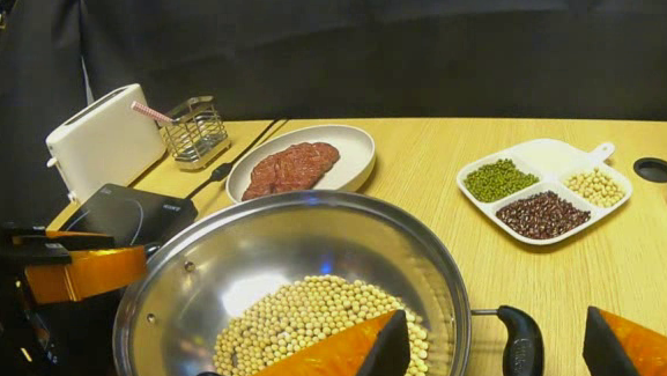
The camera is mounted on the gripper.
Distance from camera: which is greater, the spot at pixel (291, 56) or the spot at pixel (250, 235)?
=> the spot at pixel (291, 56)
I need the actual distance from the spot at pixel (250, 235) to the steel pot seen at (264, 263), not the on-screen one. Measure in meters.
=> around 0.03 meters
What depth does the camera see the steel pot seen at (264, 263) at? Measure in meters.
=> around 0.34 meters
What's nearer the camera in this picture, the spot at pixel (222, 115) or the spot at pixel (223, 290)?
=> the spot at pixel (223, 290)
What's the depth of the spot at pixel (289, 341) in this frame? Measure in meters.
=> around 0.27 meters
